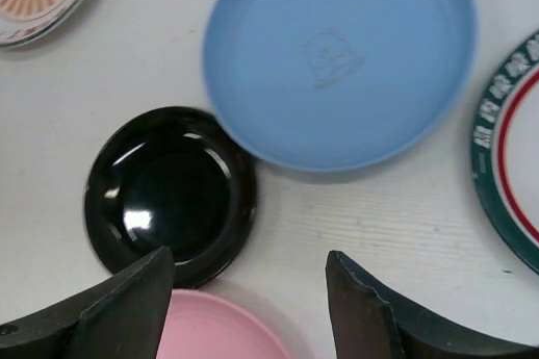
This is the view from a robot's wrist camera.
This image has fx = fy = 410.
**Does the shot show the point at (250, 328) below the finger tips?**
yes

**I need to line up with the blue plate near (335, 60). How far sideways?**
right 0.06 m

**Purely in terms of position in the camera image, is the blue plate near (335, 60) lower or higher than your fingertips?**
higher

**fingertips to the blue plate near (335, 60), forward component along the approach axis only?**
0.21 m

